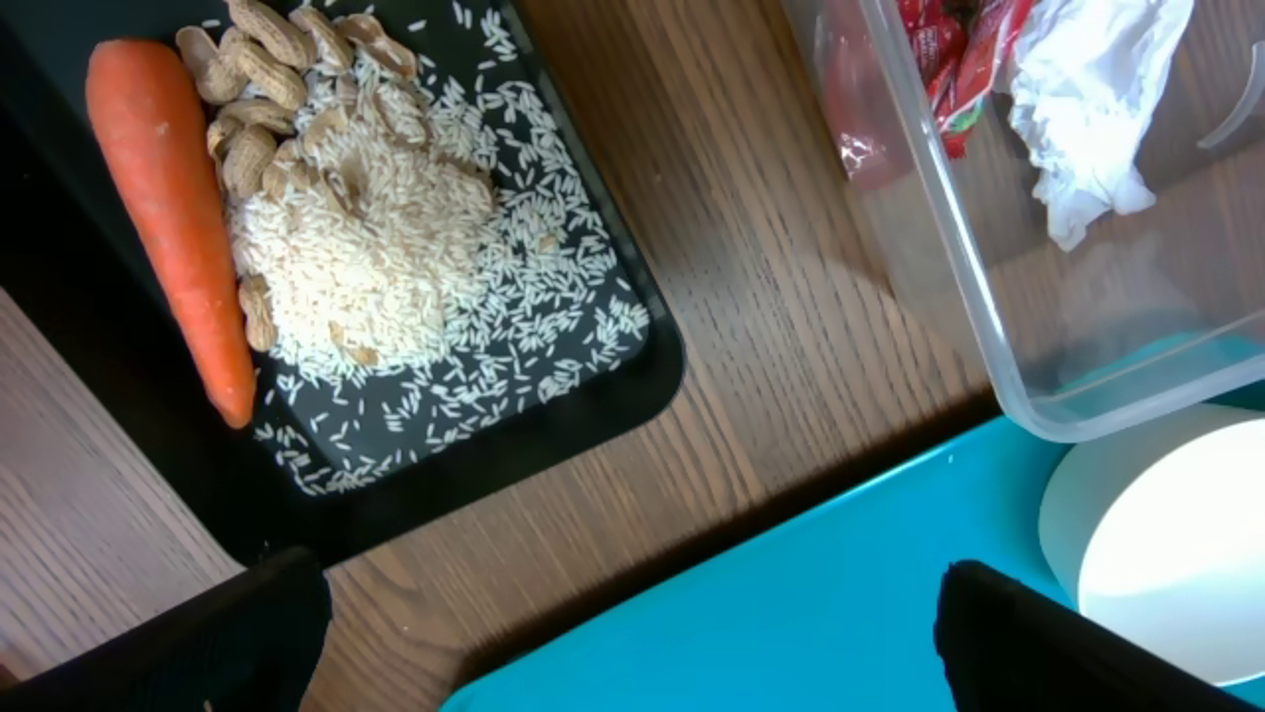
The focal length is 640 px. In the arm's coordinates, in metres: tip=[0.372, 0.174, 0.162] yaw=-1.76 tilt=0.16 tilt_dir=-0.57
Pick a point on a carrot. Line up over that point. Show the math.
Carrot: at (174, 218)
Going straight down, the gripper lands at: (608, 316)
Error right in the image ≈ -0.144 m
Error up in the image ≈ 0.041 m
Image right, in the arm's axes = (cos(yaw), sin(yaw)) = (cos(-1.76), sin(-1.76)) = (-0.188, -0.982)
Image up, in the arm's axes = (-sin(yaw), cos(yaw)) = (0.982, -0.188)
Move = error right × image right + error up × image up = -0.144 × (-0.188, -0.982) + 0.041 × (0.982, -0.188) = (0.067, 0.134) m
New position = tip + move = (0.372, 0.174) + (0.067, 0.134) = (0.439, 0.308) m
Length of the move = √(0.067² + 0.134²) = 0.150 m
Lined up before moving (within 0.02 m)? 0.150 ≥ 0.02, so no
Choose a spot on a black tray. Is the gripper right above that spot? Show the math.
Black tray: at (613, 366)
Going straight down, the gripper lands at: (608, 316)
Error right in the image ≈ 0.002 m
Error up in the image ≈ -0.020 m
Image right, in the arm's axes = (cos(yaw), sin(yaw)) = (cos(-1.76), sin(-1.76)) = (-0.188, -0.982)
Image up, in the arm's axes = (-sin(yaw), cos(yaw)) = (0.982, -0.188)
Move = error right × image right + error up × image up = 0.002 × (-0.188, -0.982) + (-0.020) × (0.982, -0.188) = (-0.020, 0.002) m
New position = tip + move = (0.372, 0.174) + (-0.020, 0.002) = (0.352, 0.176) m
Length of the move = √((-0.020)² + 0.002²) = 0.02010 m
Lined up (within 0.02 m)? 0.02010 ≥ 0.02, so no
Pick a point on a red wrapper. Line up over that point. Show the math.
Red wrapper: at (945, 60)
Going straight down, the gripper lands at: (608, 316)
Error right in the image ≈ 0.110 m
Error up in the image ≈ 0.091 m
Image right, in the arm's axes = (cos(yaw), sin(yaw)) = (cos(-1.76), sin(-1.76)) = (-0.188, -0.982)
Image up, in the arm's axes = (-sin(yaw), cos(yaw)) = (0.982, -0.188)
Move = error right × image right + error up × image up = 0.110 × (-0.188, -0.982) + 0.091 × (0.982, -0.188) = (0.069, -0.125) m
New position = tip + move = (0.372, 0.174) + (0.069, -0.125) = (0.441, 0.049) m
Length of the move = √(0.069² + (-0.125)²) = 0.143 m
Lined up before moving (within 0.02 m)? 0.143 ≥ 0.02, so no
